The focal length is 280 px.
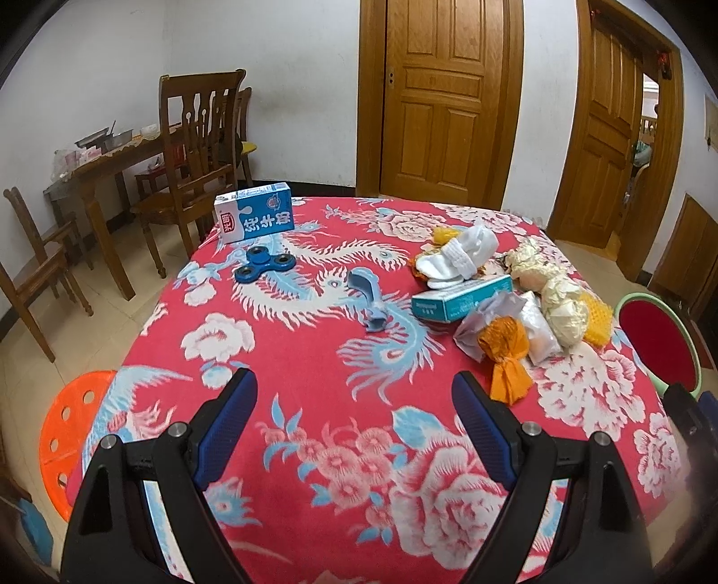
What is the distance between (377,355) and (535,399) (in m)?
0.139

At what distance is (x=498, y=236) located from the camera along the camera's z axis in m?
0.394

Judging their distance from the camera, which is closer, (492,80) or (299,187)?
(492,80)

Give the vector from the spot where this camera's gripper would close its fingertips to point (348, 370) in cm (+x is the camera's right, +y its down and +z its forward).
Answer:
(-0.5, 2.2, 7.7)

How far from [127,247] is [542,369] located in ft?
7.704

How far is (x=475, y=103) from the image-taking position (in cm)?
134.6

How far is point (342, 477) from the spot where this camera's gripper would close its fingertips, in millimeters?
78

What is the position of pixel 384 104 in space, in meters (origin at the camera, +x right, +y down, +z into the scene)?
(0.202, -1.360, 1.608)

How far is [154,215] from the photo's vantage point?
0.903 metres

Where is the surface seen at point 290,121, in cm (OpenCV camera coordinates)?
(-46.5, -123.7, 163.8)

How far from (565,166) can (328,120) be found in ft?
5.113

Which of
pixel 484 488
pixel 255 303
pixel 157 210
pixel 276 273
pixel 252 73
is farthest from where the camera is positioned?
pixel 252 73

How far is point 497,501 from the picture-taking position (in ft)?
0.402

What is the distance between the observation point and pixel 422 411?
7.08 inches

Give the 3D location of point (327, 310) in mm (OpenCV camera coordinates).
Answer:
(-27, 13, 259)

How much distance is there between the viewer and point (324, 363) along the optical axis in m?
0.212

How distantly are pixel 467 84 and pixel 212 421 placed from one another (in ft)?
6.611

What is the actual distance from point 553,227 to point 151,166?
10.565 feet

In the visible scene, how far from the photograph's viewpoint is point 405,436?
0.166 meters

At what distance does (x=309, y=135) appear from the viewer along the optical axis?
1.673 metres

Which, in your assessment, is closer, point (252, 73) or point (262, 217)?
point (262, 217)

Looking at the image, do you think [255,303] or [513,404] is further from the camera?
[255,303]

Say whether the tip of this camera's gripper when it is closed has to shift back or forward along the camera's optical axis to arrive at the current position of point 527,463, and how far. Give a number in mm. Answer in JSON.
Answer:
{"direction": "back", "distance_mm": 77}

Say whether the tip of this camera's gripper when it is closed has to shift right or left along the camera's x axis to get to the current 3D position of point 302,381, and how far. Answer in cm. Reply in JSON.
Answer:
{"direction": "left", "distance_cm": 4.0}

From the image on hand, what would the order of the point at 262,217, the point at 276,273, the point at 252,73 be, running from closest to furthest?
the point at 276,273 → the point at 262,217 → the point at 252,73

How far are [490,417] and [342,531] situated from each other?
11.5 cm

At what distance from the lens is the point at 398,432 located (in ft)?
0.551
